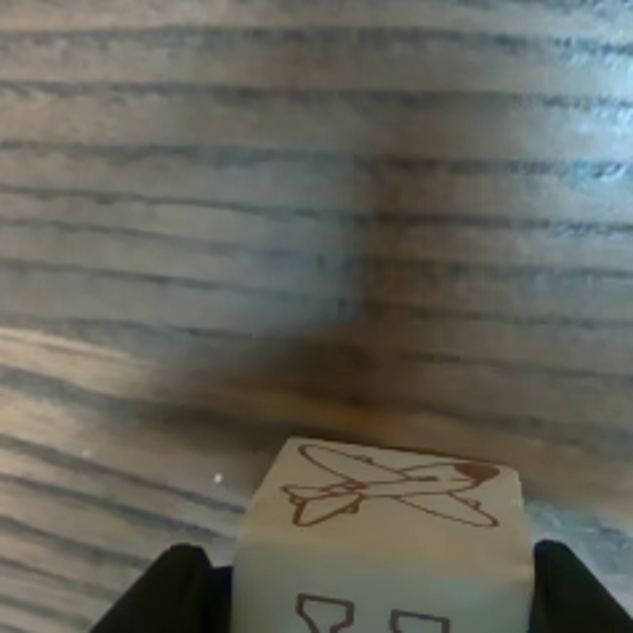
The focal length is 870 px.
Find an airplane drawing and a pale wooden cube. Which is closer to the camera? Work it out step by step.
Airplane drawing: at (426, 485), depth ≈ 10.2 cm
Pale wooden cube: at (384, 570), depth ≈ 8.2 cm
Comparison: 8.2 < 10.2
Closer: pale wooden cube
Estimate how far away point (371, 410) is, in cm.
11.5
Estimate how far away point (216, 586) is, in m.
0.09
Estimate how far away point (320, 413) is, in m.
0.12
